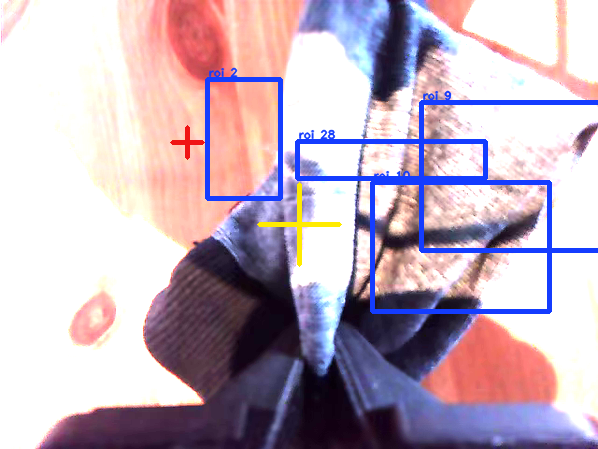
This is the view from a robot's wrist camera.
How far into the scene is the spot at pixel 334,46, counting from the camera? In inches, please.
About 3.9 inches.
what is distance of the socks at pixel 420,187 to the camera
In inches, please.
About 4.3 inches.
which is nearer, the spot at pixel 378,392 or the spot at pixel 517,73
The spot at pixel 378,392.
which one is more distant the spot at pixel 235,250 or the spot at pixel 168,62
The spot at pixel 168,62.
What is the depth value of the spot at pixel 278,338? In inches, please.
About 4.3 inches.
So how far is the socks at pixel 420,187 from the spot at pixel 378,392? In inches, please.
About 2.1 inches.
